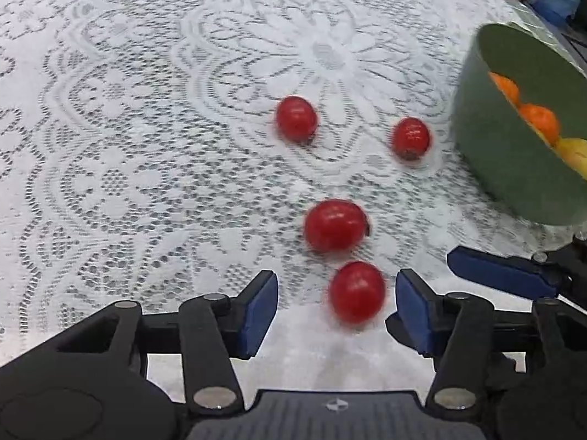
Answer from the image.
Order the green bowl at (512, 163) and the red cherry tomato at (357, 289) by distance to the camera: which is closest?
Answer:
the red cherry tomato
